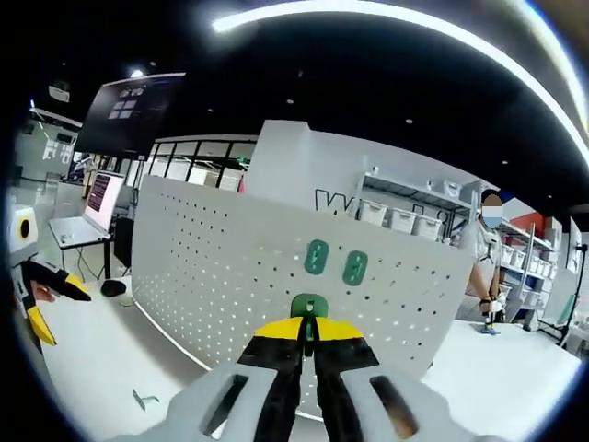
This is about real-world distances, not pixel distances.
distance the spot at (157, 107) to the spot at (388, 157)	270 centimeters
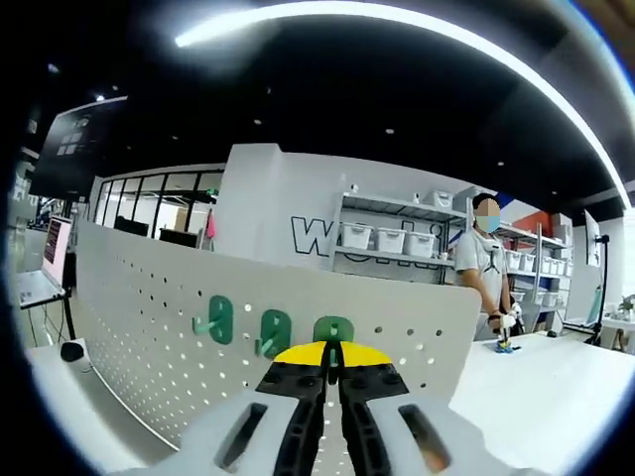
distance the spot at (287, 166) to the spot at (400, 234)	172 centimeters
